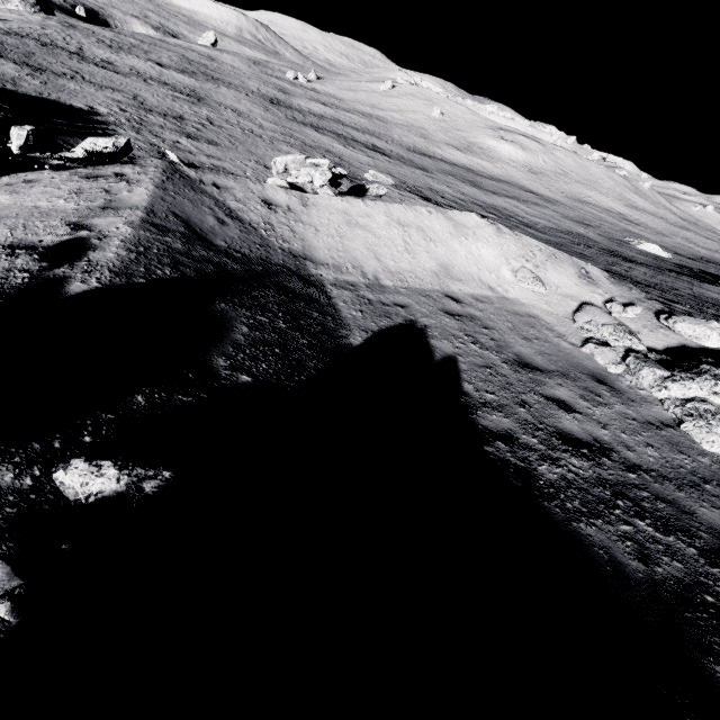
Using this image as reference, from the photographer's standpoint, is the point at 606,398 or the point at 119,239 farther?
the point at 606,398

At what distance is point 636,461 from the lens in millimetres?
5770

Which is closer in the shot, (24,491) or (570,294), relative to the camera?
(24,491)

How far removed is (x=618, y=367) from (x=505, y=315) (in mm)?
2801

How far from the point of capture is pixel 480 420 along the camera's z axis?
5699mm

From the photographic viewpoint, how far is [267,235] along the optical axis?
29.6ft

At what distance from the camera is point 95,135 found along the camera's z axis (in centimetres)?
2586

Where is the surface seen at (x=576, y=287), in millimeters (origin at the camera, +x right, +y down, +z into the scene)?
(6857, -2297, 11398)

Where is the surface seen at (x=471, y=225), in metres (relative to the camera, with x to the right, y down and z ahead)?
(3.87, -4.65, 12.45)

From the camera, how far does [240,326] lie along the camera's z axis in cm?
543

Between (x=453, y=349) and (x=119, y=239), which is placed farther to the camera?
(x=453, y=349)

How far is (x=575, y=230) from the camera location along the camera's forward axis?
5288 centimetres

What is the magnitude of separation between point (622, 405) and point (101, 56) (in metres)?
76.3

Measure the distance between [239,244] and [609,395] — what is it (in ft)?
27.9

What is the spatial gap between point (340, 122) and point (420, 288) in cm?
7708

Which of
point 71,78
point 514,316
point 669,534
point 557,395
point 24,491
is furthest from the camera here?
point 71,78

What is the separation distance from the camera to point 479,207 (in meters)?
45.8

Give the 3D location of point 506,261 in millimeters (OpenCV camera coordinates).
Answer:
(4805, -3221, 11781)

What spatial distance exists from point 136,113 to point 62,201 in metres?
36.6

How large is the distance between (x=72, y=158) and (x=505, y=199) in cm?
5907

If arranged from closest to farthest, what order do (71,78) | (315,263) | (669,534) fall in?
(669,534)
(315,263)
(71,78)

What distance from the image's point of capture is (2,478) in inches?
104

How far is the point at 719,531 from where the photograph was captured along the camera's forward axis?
15.7 feet
